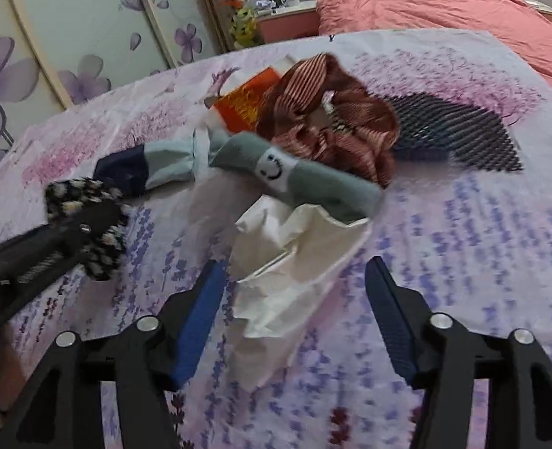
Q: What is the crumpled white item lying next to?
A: A rolled grey-green cloth item
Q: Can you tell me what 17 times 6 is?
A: 17 times 6 is 102.
Q: In this picture, how far from the camera is the point at x=297, y=175 in inches? Use a full sentence.
A: Seen from the camera, the point at x=297, y=175 lies at a depth of 5.7in.
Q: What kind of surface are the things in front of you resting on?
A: They are on a pale surface with a purple and pink floral pattern.
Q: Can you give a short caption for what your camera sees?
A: Robot gripper fingers reach toward a crumpled white item among small fabric pieces on a floral surface.
